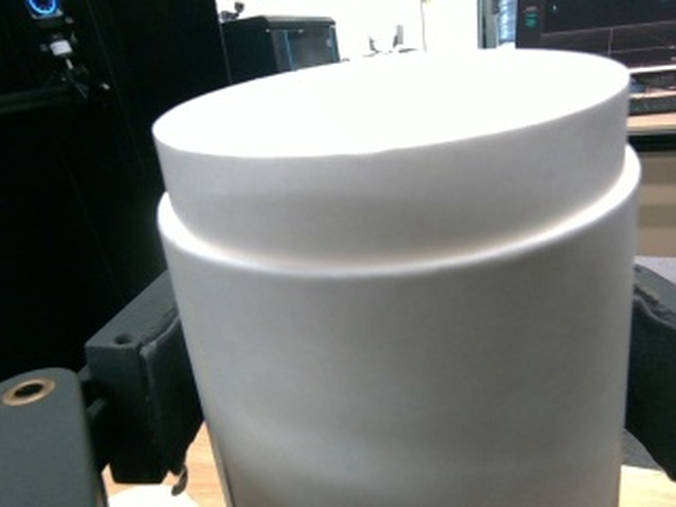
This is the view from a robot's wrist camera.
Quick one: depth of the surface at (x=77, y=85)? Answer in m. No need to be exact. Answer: approximately 1.2 metres
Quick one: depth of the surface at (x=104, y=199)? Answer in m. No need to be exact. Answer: approximately 1.3 metres
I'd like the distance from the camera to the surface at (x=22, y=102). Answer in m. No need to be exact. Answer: approximately 1.1 metres
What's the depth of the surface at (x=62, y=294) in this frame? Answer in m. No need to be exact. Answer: approximately 1.2 metres
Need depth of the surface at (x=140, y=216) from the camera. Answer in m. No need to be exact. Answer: approximately 1.3 metres
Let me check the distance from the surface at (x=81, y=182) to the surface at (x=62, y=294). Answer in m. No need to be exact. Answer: approximately 0.3 metres
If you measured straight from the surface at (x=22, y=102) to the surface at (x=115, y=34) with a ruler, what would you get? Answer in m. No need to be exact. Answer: approximately 0.3 metres
